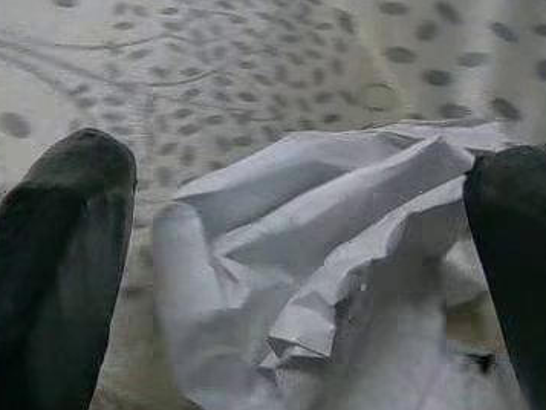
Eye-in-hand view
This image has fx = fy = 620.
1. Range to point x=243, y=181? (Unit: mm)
115
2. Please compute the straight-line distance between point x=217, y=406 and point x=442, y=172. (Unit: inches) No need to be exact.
2
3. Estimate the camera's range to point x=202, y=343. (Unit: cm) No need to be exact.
11
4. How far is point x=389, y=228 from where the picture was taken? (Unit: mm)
105
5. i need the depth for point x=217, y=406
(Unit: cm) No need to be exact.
11
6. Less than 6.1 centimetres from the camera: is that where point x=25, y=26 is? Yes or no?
no
